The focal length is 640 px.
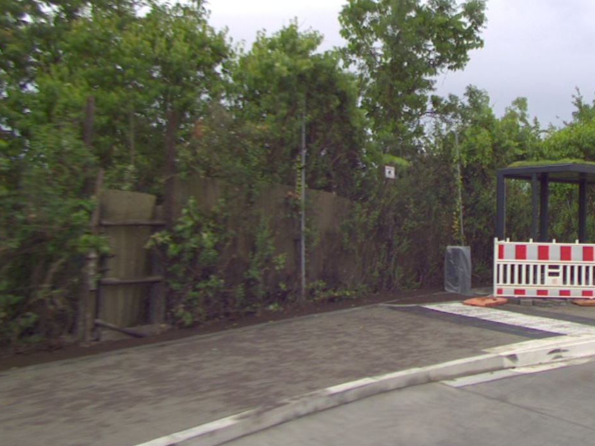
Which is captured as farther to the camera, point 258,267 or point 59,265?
point 258,267

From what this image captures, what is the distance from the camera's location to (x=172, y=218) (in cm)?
793

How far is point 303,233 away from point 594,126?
1183cm

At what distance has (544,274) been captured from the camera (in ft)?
43.5

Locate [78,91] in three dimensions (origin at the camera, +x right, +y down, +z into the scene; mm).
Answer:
(-2937, -1716, 9145)

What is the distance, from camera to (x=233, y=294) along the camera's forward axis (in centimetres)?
869

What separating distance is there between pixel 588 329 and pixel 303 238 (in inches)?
167

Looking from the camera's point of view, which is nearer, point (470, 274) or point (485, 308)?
point (485, 308)

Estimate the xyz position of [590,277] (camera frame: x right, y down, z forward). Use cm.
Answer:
(753, 135, 1565)

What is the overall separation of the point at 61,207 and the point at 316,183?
448cm

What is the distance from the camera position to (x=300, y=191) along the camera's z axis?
31.8 feet

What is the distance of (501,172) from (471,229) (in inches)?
67.1

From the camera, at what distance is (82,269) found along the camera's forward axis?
6.92 m

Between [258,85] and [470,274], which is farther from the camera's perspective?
[470,274]

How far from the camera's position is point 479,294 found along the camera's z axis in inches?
438

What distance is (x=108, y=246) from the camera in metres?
6.84

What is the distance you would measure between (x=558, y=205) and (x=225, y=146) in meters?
10.9

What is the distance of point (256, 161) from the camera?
29.4 ft

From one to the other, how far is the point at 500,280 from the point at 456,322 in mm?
4372

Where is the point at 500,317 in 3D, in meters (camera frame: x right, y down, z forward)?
(2.94, 1.32, 8.97)

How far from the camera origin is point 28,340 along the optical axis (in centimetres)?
679

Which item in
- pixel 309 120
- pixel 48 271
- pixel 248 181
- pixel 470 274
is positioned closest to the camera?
pixel 48 271

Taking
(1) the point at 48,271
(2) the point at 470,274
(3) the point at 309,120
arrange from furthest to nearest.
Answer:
(2) the point at 470,274 > (3) the point at 309,120 > (1) the point at 48,271
